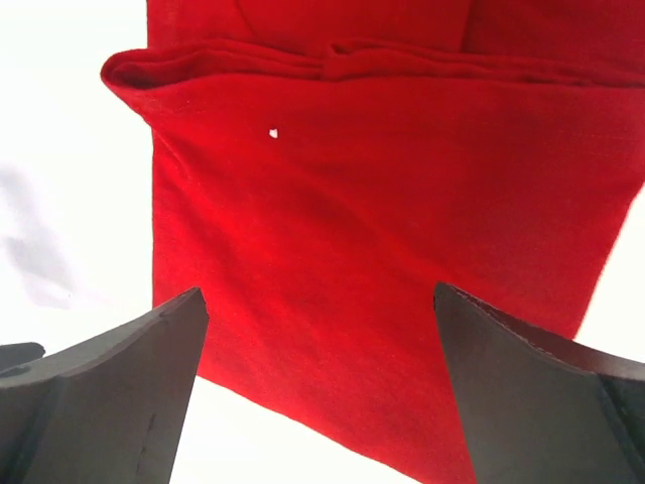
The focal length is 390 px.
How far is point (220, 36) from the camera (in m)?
0.185
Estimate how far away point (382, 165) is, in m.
0.181
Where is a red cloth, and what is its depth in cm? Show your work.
Location: (383, 222)
Edges: (153, 242), (615, 242)
Apparent size = 615 - 153 = 462 px
Physical size ≈ 24.3 cm
Depth = focal length × physical size / apparent size = 390 × 24.3 / 462 = 20.5 cm
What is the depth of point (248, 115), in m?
0.189
